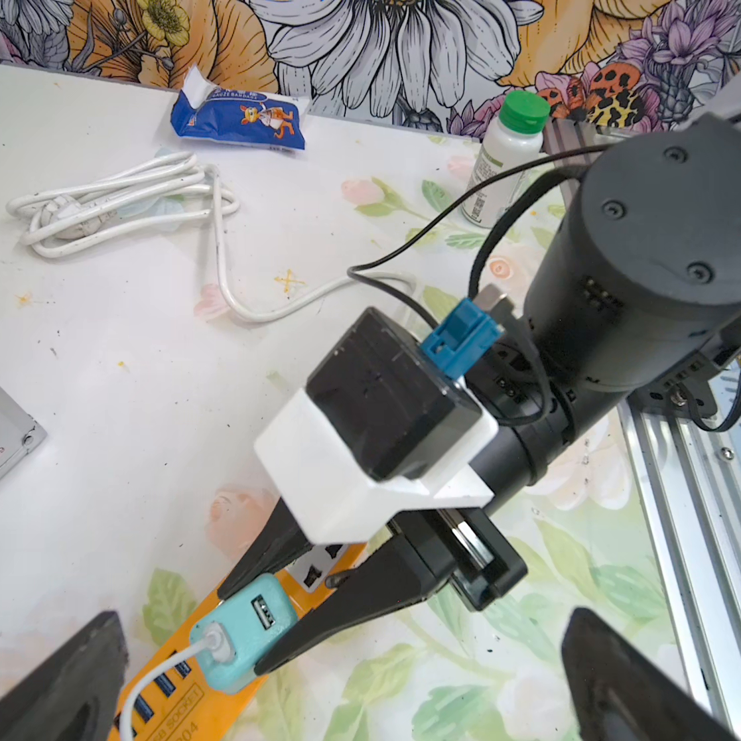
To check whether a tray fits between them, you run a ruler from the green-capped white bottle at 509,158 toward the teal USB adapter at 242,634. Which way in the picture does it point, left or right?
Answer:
left
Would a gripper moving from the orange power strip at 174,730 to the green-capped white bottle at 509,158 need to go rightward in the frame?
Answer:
yes
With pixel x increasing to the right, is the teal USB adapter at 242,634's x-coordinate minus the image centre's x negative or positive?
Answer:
negative
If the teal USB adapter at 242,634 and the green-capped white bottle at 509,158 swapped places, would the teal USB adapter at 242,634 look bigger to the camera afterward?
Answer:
no
